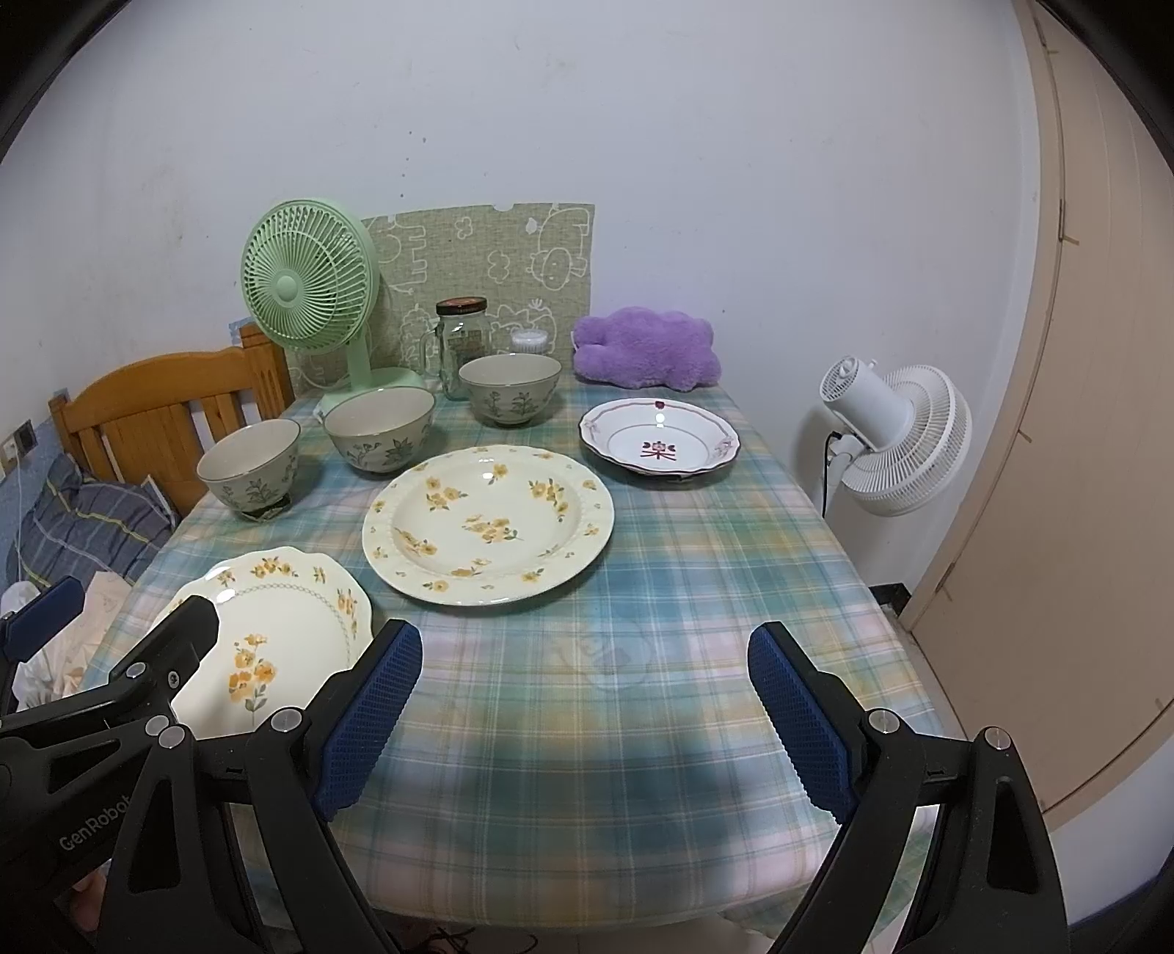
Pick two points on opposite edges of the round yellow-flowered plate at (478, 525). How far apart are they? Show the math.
True span ≈ 20.3 cm
Edges: (363, 540), (614, 509)
Span in pixels = √((614 - 363)² + (540 - 509)²) = 253 px
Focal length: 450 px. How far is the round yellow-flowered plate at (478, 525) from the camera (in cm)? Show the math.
Depth = focal length × true span / span in pixels = 450 × 20.3 / 253 = 36.1 cm
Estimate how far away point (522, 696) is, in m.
0.26
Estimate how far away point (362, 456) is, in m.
0.41
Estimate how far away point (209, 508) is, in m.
0.40
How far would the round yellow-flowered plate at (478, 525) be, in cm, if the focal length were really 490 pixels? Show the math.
Depth = focal length × true span / span in pixels = 490 × 20.3 / 253 = 39.3 cm
